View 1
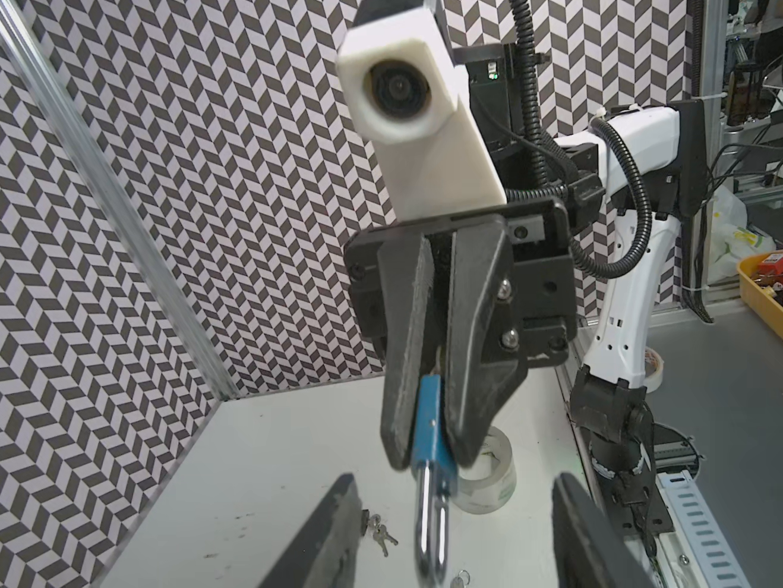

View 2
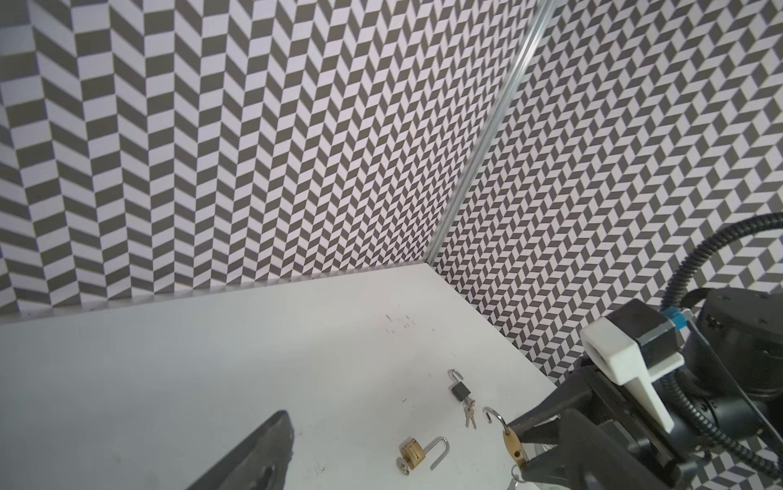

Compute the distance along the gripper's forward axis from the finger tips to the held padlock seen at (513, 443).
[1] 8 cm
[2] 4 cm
1

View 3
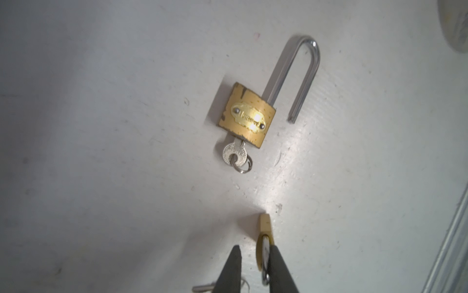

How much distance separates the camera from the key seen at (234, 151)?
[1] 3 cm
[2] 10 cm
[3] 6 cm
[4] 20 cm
2

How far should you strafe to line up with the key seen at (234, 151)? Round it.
Left: 1 cm

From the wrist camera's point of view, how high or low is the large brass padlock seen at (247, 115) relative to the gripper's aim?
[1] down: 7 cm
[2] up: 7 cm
2

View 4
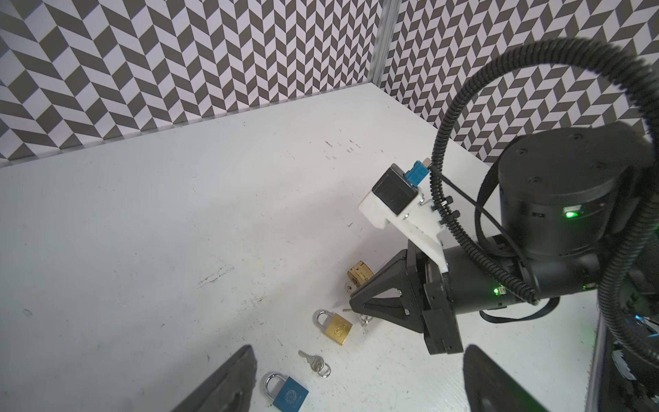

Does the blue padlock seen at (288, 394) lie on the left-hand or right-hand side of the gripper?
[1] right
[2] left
2

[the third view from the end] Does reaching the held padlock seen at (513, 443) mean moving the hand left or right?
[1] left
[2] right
2

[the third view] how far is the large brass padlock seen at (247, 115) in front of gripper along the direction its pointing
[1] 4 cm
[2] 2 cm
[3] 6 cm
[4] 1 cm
1

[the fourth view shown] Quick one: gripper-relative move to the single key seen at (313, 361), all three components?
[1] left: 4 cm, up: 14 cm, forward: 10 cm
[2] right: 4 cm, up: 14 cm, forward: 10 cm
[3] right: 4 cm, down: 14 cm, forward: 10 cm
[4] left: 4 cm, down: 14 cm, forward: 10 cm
4

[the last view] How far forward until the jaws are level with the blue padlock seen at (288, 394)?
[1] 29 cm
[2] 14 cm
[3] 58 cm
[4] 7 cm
4

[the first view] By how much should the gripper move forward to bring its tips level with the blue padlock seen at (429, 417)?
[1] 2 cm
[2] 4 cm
1

